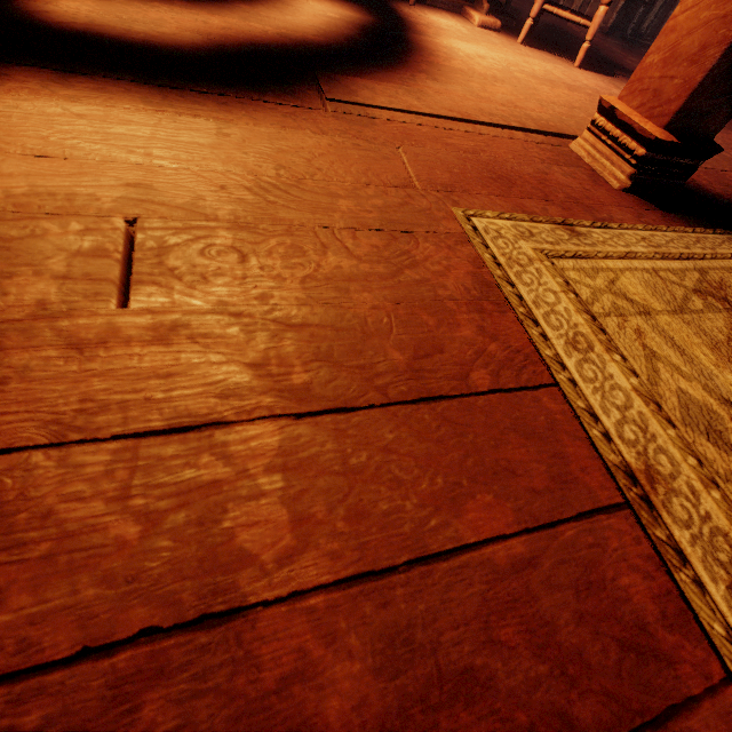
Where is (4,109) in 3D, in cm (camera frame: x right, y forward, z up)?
(-86, 87, 61)

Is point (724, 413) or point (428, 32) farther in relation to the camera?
point (428, 32)

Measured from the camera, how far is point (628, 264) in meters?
1.06

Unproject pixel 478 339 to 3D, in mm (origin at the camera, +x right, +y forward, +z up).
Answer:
(238, 773, 57)

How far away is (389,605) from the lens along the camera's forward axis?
1.49 feet

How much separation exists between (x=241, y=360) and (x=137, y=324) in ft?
0.60

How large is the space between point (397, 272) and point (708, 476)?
2.32 ft

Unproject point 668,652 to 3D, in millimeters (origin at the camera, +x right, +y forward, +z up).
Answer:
(409, 494, -387)

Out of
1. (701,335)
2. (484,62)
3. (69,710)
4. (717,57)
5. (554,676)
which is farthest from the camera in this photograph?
(484,62)

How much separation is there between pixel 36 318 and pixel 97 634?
47 cm

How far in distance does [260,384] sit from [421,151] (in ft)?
3.56

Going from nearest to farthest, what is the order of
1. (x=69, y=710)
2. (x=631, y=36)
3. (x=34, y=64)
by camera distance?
(x=69, y=710) < (x=34, y=64) < (x=631, y=36)

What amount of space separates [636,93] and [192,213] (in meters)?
1.70

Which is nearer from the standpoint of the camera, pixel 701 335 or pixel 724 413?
pixel 724 413

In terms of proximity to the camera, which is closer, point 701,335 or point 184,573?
point 184,573

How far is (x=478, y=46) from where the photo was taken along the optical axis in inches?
96.9

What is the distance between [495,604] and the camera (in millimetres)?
481

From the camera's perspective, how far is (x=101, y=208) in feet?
2.46

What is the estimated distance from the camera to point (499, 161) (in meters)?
1.37

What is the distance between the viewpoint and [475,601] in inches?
18.8

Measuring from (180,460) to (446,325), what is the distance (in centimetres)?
55

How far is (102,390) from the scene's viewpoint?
1.74 ft

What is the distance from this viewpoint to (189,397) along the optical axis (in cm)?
55
